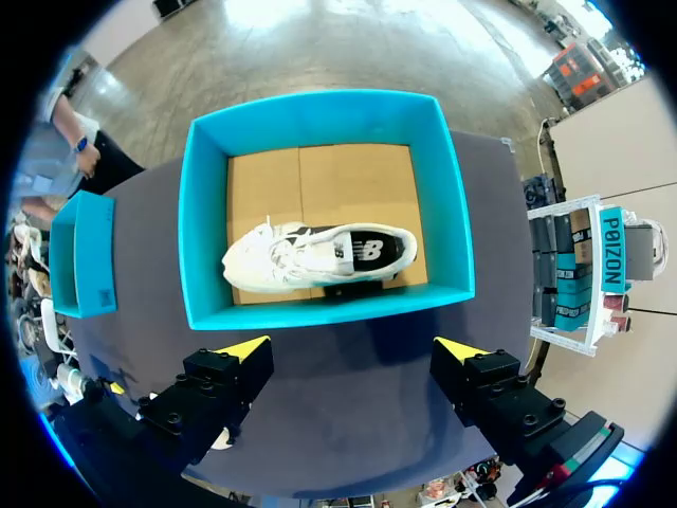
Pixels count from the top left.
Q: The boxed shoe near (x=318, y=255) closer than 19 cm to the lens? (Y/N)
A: N.
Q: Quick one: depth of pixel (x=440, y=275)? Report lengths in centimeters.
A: 34.1 cm.
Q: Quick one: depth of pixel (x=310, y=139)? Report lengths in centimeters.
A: 35.0 cm.
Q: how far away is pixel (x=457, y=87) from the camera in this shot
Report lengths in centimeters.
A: 131.3 cm.
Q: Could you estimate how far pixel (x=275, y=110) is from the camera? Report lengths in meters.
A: 0.256 m.
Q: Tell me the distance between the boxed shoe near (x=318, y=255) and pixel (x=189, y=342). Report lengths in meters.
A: 0.351 m.
